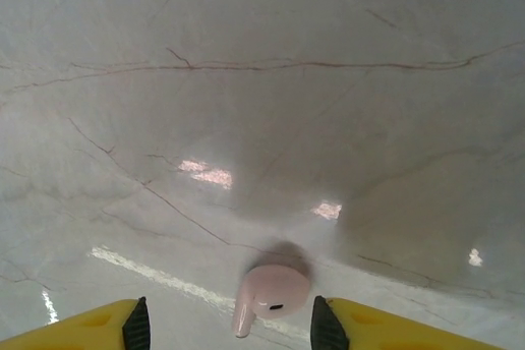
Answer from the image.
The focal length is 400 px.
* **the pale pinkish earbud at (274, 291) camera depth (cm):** 10.5
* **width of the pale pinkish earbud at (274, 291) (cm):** 1.4
